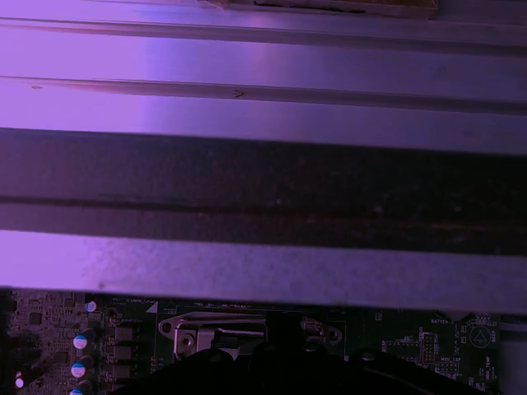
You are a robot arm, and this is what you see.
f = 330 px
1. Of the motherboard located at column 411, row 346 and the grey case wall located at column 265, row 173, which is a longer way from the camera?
The motherboard
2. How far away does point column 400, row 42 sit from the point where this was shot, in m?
Around 0.217 m
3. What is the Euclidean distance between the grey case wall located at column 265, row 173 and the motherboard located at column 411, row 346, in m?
Around 0.191 m
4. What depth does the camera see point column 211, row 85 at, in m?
Around 0.216 m
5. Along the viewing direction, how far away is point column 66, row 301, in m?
Around 0.183 m
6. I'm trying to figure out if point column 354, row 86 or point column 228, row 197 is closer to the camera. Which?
Point column 228, row 197
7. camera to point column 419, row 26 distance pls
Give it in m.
Around 0.218 m
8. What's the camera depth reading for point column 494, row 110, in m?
Around 0.216 m
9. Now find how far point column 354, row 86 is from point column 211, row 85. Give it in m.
Around 0.094 m
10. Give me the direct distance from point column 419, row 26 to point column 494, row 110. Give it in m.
Around 0.075 m
